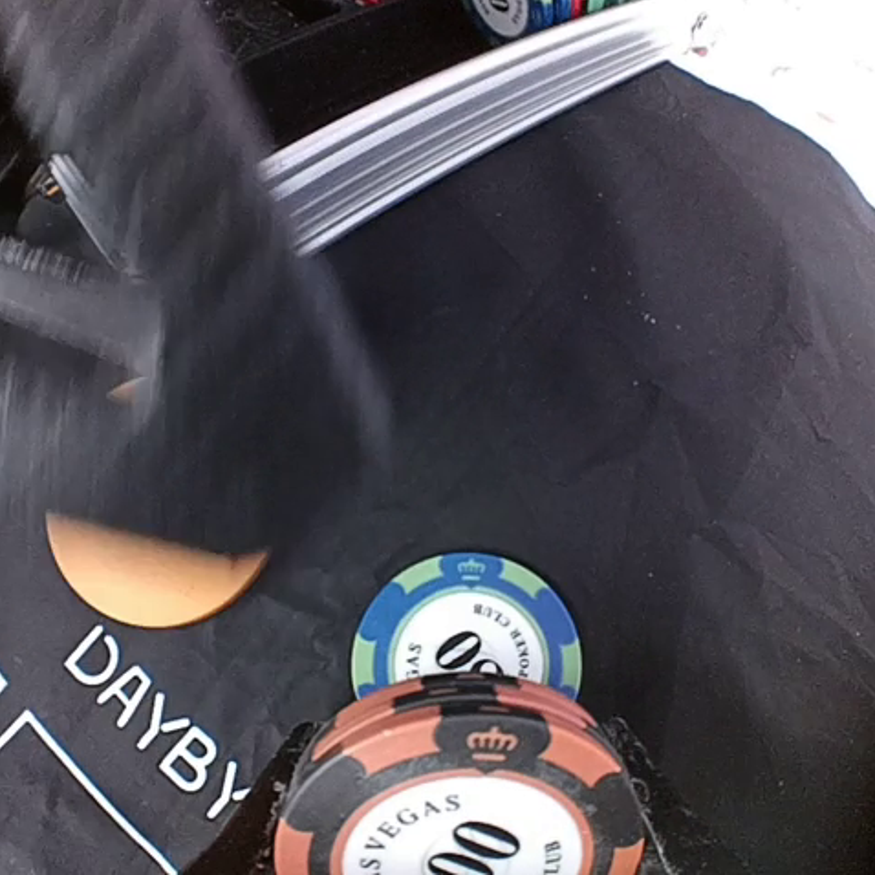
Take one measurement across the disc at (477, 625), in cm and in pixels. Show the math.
True span ≈ 3.7 cm
Edge pixels: (361, 624), (574, 626)
Span in pixels = sqrt((574 - 361)^2 + (626 - 624)^2) = 213 px
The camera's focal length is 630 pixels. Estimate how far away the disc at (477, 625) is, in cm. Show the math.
Distance from the camera = focal length * true span / span in pixels = 630 * 3.7 / 213 = 10.9 cm
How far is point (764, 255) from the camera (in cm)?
14.3
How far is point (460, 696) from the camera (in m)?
0.06
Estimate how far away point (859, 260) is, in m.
0.15
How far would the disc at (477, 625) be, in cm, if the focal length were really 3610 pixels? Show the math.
Distance from the camera = focal length * true span / span in pixels = 3610 * 3.7 / 213 = 62.7 cm
